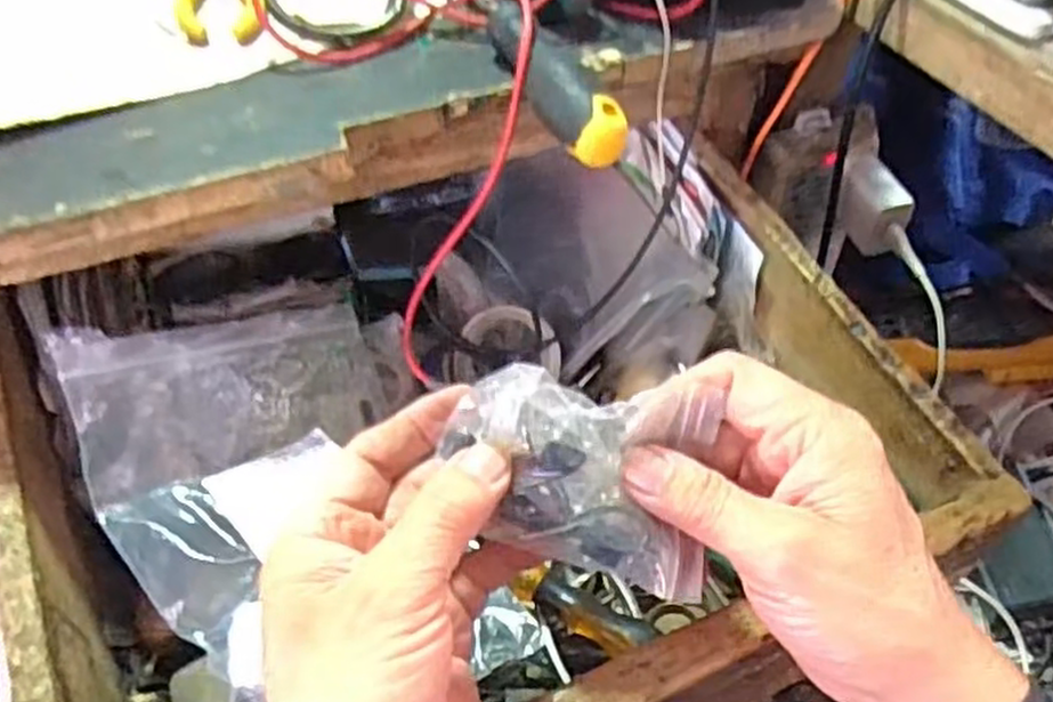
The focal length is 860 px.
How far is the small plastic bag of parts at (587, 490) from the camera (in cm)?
29.9
